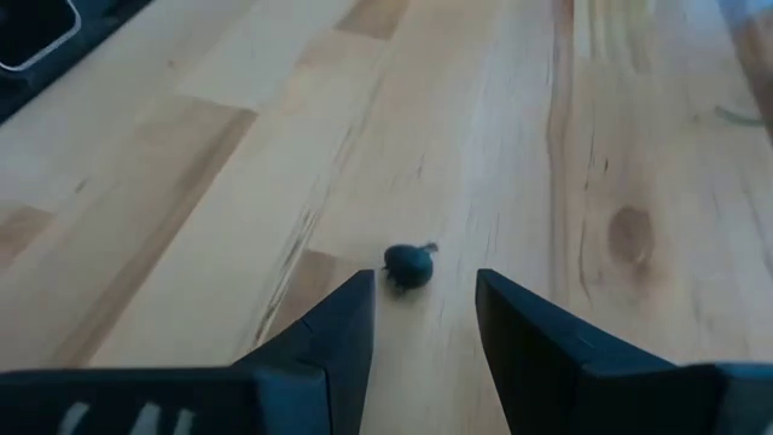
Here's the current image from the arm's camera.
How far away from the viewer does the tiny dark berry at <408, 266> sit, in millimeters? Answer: 120 mm
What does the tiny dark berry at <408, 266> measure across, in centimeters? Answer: 1.5 cm
